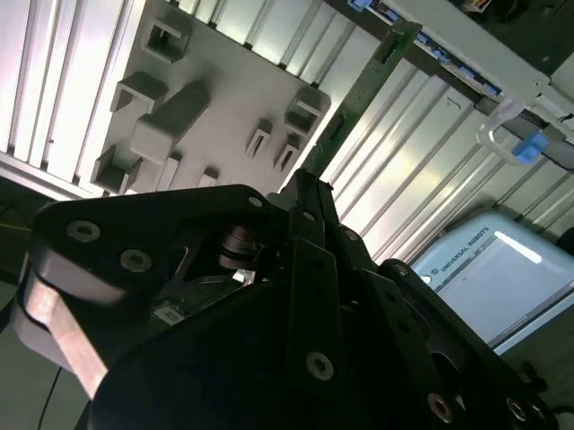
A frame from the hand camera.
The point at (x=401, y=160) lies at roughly 42.2 centimetres from the camera.
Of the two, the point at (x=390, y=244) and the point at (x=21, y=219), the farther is the point at (x=21, y=219).
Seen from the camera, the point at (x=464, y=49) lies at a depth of 20.0 centimetres.
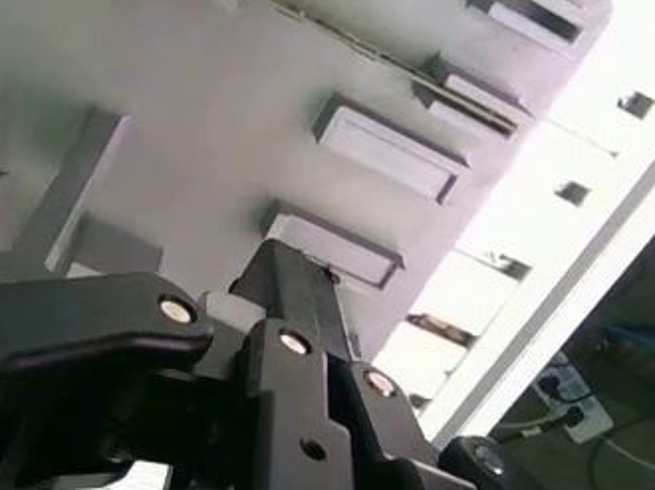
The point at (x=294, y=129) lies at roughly 30.8 centimetres from the camera.
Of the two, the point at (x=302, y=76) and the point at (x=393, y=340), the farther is the point at (x=393, y=340).
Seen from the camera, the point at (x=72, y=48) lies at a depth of 28.9 centimetres.
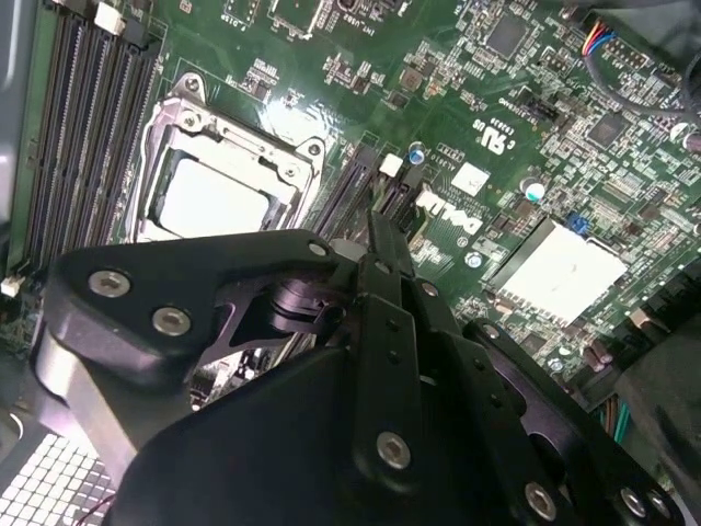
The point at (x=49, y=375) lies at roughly 7.4 centimetres from the camera.
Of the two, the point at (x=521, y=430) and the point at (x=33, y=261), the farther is the point at (x=33, y=261).
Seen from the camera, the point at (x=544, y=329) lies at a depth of 23.5 centimetres.
